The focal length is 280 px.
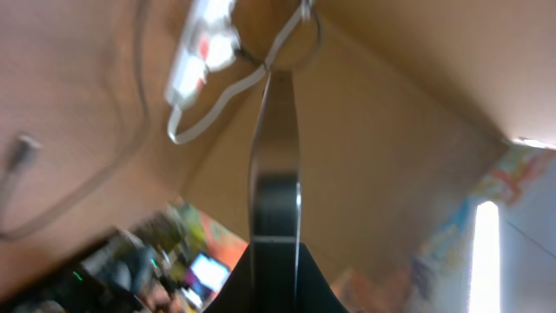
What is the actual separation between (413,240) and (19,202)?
3.366 ft

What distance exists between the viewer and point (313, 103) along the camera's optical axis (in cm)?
90.9

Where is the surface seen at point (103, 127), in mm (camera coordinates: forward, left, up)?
(351, 219, 38)

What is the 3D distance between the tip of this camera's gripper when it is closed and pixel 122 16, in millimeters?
284

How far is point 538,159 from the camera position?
233.2 cm

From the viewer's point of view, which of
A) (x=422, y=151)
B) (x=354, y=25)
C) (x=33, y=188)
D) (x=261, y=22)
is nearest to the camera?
(x=33, y=188)

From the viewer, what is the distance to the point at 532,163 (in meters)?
2.335

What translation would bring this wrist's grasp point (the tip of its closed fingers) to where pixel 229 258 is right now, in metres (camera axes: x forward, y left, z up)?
(2.415, 0.435, -0.869)

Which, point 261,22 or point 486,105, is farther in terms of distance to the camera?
point 486,105

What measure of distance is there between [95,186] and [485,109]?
0.883 m

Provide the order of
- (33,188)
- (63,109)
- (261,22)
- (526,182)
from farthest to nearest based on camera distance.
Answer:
(526,182) > (261,22) > (33,188) > (63,109)

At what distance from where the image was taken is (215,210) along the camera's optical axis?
3.337ft

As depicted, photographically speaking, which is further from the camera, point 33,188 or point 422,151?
point 422,151

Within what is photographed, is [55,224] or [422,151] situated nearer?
[55,224]

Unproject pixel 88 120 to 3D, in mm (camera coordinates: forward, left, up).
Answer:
(317, 216, 42)

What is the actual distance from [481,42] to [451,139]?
1.480 feet

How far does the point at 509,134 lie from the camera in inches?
30.23

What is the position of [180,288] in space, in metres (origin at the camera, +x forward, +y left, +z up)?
(2.400, 0.843, -1.121)

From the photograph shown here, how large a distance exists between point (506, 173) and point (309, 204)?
7.428 ft

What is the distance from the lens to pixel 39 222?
360 mm

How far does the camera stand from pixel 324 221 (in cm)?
97.0

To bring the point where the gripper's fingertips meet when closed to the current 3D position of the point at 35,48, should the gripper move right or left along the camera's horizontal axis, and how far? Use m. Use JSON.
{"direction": "left", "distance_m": 0.186}

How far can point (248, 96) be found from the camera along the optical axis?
36.74 inches

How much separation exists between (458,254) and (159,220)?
8.083 ft

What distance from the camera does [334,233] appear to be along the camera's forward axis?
38.35 inches

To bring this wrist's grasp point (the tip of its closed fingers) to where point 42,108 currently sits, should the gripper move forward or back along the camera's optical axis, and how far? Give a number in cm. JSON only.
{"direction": "forward", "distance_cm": 15.8}

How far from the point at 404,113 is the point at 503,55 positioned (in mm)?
393
